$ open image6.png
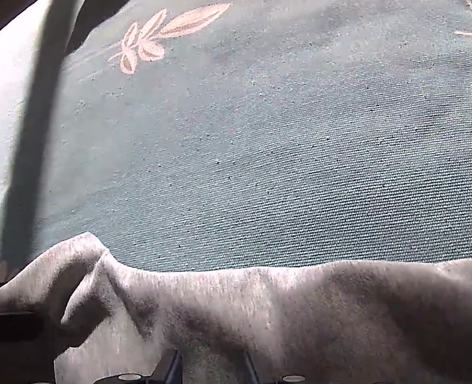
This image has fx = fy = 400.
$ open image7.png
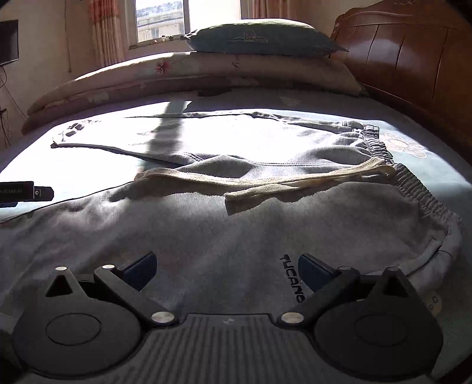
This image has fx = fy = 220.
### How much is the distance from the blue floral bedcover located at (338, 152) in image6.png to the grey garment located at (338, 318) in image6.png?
~9.4 centimetres

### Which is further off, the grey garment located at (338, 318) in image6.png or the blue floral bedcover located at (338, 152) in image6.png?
The blue floral bedcover, I'd say.

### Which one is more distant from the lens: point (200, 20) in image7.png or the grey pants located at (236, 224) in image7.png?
Point (200, 20) in image7.png is the farther one.

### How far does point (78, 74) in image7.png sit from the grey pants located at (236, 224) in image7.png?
Straight line: 283.4 centimetres.

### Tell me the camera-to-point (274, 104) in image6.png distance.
Its depth is about 24.9 centimetres.

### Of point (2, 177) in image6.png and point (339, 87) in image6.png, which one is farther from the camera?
It's point (2, 177) in image6.png.

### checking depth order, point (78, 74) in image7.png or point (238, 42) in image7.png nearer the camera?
It's point (238, 42) in image7.png.

